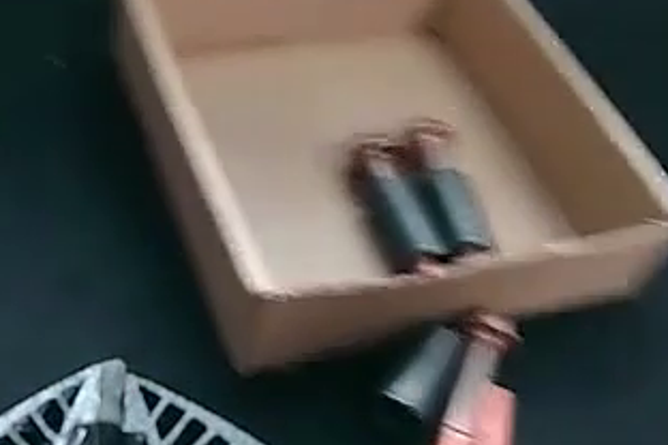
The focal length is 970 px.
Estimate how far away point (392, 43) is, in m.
0.379
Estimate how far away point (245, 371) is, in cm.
27.7
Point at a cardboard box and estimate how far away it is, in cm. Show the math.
Position in the image: (255, 63)
Opposite edges: (162, 176), (596, 89)
Size in pixels = sqrt((596 - 162)**2 + (176 - 89)**2) = 443 px
Physical size ~ 14.8 cm
Distance from the camera = focal length * physical size / size in pixels = 970 * 14.8 / 443 = 32.4 cm
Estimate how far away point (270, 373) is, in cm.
28.0
